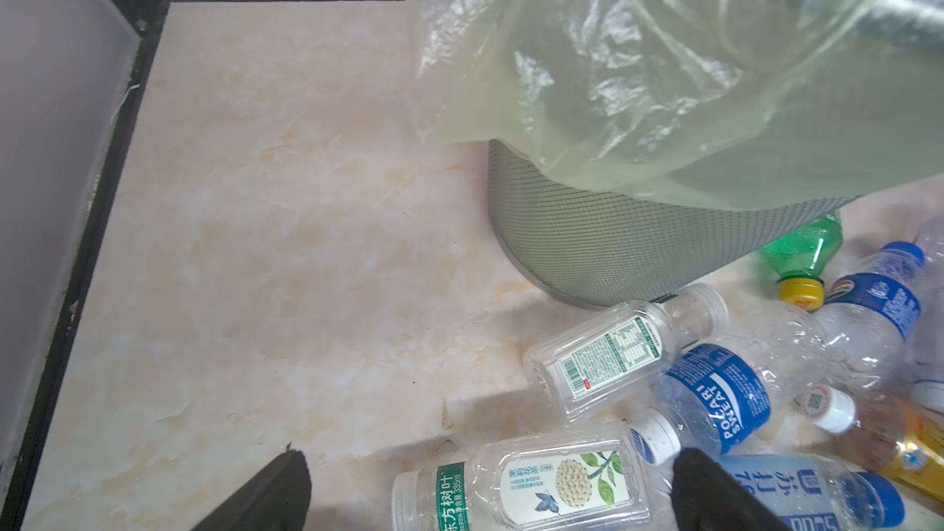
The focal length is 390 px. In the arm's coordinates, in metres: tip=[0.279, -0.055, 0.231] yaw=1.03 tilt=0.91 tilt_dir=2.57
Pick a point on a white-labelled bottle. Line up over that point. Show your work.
White-labelled bottle: at (525, 494)
Where the gripper would land: (469, 461)
Error right in the image ≈ 0.034 m
Error up in the image ≈ -0.017 m
Image right, in the arm's axes = (cos(yaw), sin(yaw)) = (cos(1.03), sin(1.03)) = (0.515, 0.857)
Image up, in the arm's axes = (-sin(yaw), cos(yaw)) = (-0.857, 0.515)
Move = error right × image right + error up × image up = 0.034 × (0.515, 0.857) + (-0.017) × (-0.857, 0.515) = (0.032, 0.020) m
New position = tip + move = (0.279, -0.055) + (0.032, 0.020) = (0.311, -0.035) m
Distance to move = √(0.032² + 0.020²) = 0.038 m
Lined up before the move (within 0.02 m)? 0.038 ≥ 0.02, so no
